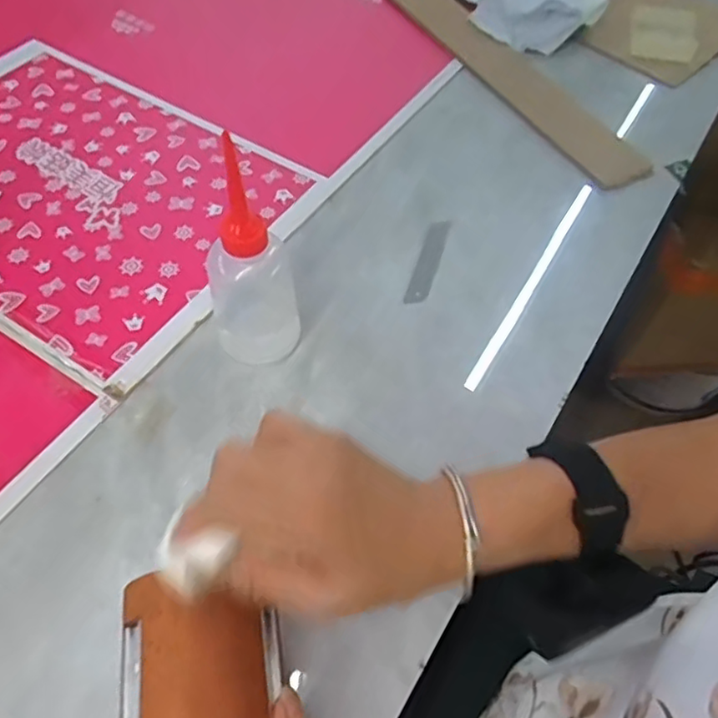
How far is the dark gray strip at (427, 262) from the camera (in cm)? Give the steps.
Opposite edges: (442, 221), (413, 303)
Actual size ≈ 7.7 cm
Apparent size = √((442 − 413)² + (303 − 221)²) = 87 px
Focal length ≈ 620 px
Depth = focal length × actual size / apparent size = 620 × 7.7 / 87 = 54.9 cm
